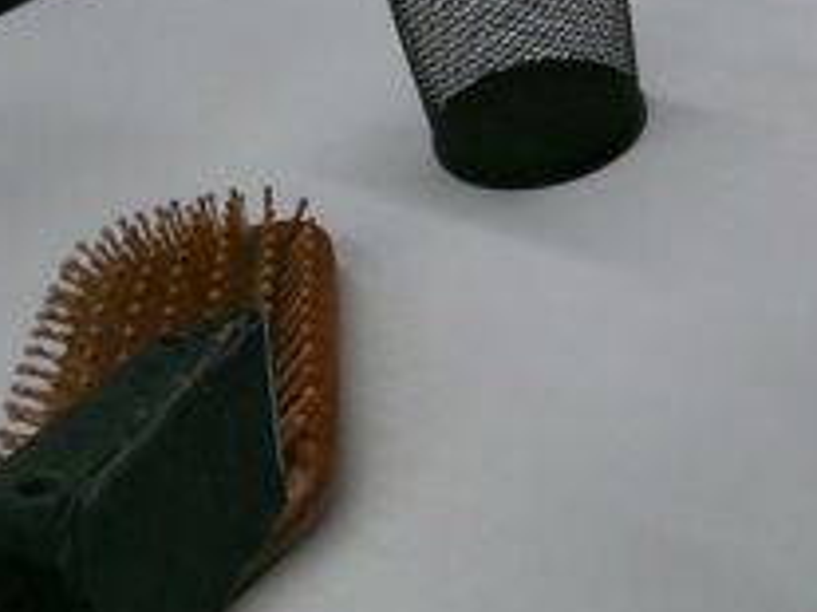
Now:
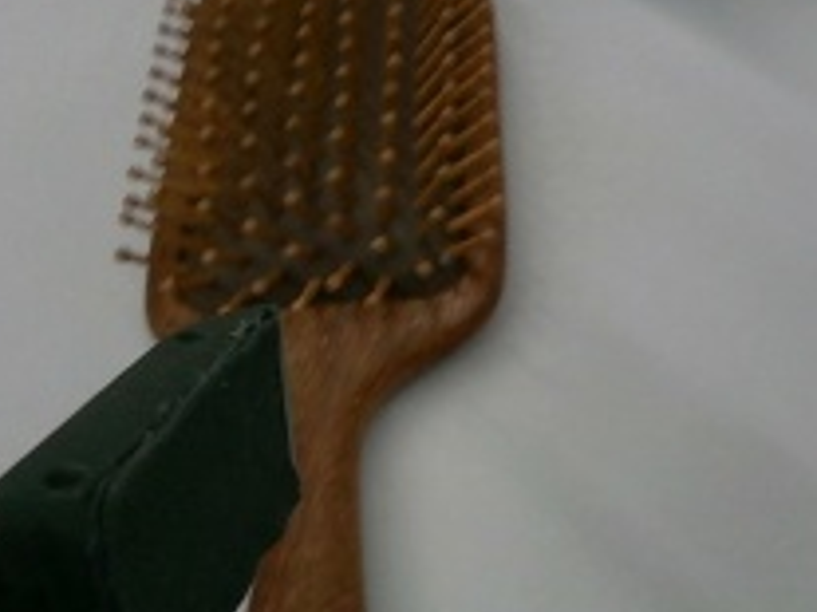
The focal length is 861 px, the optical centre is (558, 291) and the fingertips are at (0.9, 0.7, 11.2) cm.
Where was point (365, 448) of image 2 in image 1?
out of view
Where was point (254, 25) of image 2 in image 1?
[133, 291]
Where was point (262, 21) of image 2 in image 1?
[140, 286]
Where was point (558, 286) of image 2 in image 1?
[399, 468]
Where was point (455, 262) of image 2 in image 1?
[285, 455]
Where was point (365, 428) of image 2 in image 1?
out of view
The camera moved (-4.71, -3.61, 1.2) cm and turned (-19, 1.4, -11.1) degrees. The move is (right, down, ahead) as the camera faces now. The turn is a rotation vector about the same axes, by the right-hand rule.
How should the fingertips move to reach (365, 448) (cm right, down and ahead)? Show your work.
In image 1: out of view, so can't triangulate
Depth by eye ≈ 18.9 cm
Right of the camera = (x - centre x) × depth / focal length = (365 - 558) × 18.9 / 861 = -4.2 cm
Down from the camera = (y - centre y) × depth / focal length = (448 - 291) × 18.9 / 861 = 3.4 cm
From the fingertips = (right, down, depth) - fingertips = (-4.2, 3.4, 18.9) - (0.9, 0.7, 11.2) = (-5.1, 2.7, 7.7) cm
Between the fingers? no
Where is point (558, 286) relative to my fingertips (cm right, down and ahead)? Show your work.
In image 1: (399, 468)
Lens distortion: small
Without the rotation = (399, 468) rotated by (19, -1.4, 11.1) degrees = (375, 145)
Parallax in x = 375 - 558 = -183 px
Pixels from centre = 375 - 558 = -183 px
Depth = (focal length × move right - pixels from centre × move ahead) / parallax = (861 × (-4.71) - (-183) × 1.2) / (-183) = (-4055.31 - (-219.6)) / (-183) = -3835.71 / (-183) = 21.0 cm
Right of the camera = (x - centre x) × depth / focal length = (558 - 558) × 21.0 / 861 = 0.0 cm
Down from the camera = (y - centre y) × depth / focal length = (286 - 291) × 21.0 / 861 = -0.1 cm
From the fingertips = (right, down, depth) - fingertips = (0.0, -0.1, 21.0) - (0.9, 0.7, 11.2) = (-0.9, -0.8, 9.8) cm
Between the fingers? no
